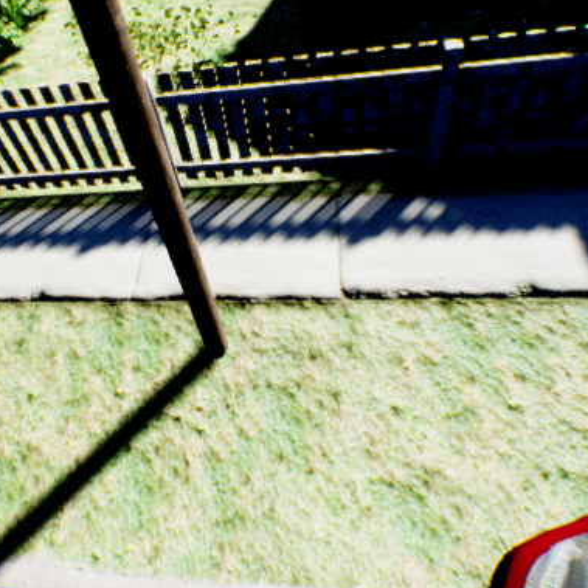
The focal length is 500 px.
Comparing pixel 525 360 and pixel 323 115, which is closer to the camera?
pixel 525 360

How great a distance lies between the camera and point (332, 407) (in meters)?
3.54

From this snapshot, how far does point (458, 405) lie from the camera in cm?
352

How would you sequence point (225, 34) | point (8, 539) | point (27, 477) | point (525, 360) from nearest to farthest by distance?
point (8, 539), point (27, 477), point (525, 360), point (225, 34)

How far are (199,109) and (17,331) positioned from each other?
2.52 meters

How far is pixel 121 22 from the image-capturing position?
173cm

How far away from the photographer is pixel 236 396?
360cm

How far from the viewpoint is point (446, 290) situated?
4036mm

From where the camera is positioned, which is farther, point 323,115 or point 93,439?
point 323,115

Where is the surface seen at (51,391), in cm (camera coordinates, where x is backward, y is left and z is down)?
(-366, 188, 75)

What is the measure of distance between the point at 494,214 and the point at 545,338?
1183 mm

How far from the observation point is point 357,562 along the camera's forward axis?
303cm

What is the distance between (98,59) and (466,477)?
9.96 feet

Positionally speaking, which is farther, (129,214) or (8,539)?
(129,214)

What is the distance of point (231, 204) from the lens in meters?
4.71

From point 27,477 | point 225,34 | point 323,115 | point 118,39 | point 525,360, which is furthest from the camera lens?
point 225,34

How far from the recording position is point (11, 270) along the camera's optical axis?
4383 mm

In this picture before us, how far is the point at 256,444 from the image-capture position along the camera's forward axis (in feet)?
11.2

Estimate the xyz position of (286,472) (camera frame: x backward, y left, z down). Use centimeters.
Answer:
(-330, 8, 111)

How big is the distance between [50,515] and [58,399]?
808 mm

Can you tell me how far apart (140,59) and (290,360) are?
534 cm

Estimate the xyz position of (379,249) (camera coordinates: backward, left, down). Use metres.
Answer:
(-4.30, -0.67, -0.40)

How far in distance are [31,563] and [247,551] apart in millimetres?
1343
